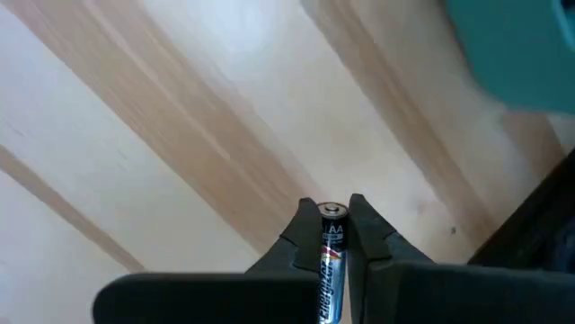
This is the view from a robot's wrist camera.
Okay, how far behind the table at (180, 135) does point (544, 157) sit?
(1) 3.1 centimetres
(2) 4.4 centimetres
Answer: 2
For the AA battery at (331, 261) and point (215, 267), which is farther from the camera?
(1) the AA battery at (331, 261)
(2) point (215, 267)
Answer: 2
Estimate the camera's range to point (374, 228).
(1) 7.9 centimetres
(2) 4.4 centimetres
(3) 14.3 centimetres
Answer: 1
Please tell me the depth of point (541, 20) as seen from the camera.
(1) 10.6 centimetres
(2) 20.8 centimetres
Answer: 1
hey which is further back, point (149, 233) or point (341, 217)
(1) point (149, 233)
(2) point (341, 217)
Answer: 1
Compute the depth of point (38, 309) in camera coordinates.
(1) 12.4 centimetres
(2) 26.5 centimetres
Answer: 1
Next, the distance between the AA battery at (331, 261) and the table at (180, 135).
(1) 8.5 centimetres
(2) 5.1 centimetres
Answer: 1
